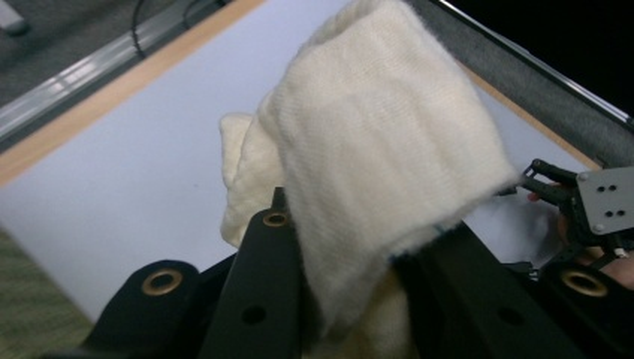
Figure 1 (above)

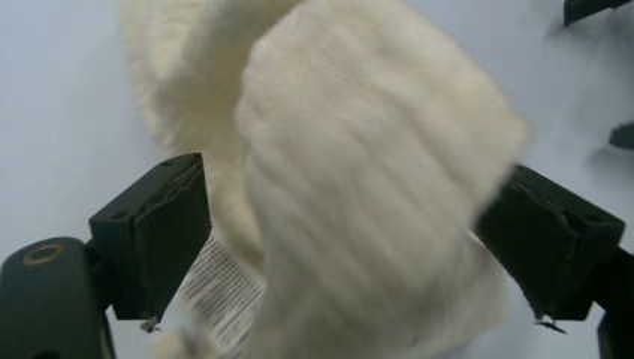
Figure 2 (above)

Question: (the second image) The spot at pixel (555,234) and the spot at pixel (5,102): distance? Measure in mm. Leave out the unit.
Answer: 222

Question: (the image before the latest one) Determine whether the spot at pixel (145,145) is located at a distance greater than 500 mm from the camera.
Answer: no

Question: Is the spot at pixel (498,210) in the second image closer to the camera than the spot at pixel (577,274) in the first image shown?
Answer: no

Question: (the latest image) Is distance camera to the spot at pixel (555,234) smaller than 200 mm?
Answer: yes

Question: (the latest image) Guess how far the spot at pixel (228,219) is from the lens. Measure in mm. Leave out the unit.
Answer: 136

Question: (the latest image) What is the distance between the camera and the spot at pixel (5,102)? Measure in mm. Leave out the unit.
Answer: 152

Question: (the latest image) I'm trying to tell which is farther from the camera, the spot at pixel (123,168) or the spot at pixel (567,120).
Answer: spot at pixel (567,120)

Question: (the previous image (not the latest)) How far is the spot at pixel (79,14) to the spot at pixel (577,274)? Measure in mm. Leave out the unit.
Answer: 1529

